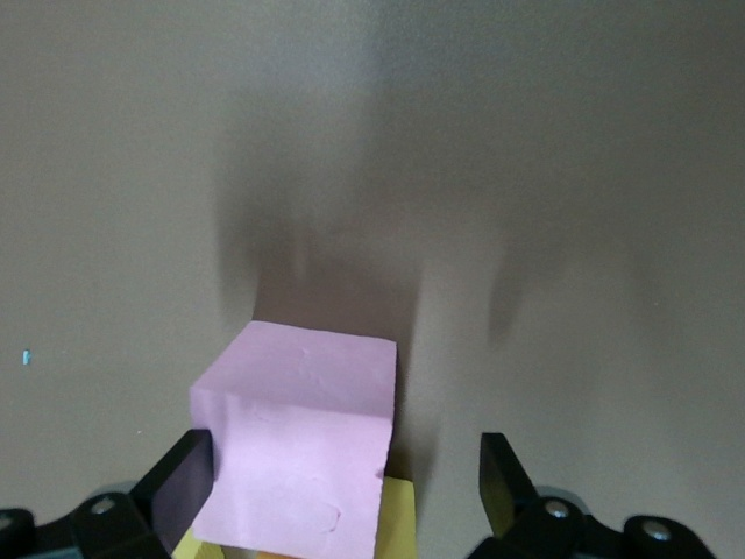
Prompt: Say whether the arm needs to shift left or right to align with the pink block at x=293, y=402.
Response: left

